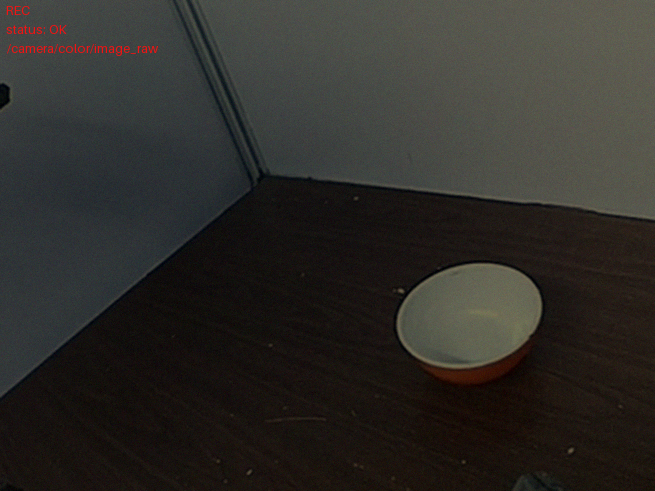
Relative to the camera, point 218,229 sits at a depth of 80.3 cm.
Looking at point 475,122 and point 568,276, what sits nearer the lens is point 568,276.
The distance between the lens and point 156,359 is 59.6 cm.
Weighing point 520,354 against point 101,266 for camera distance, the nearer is point 520,354.
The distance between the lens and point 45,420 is 55.7 cm.
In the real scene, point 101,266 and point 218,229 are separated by 17.9 cm, point to point.
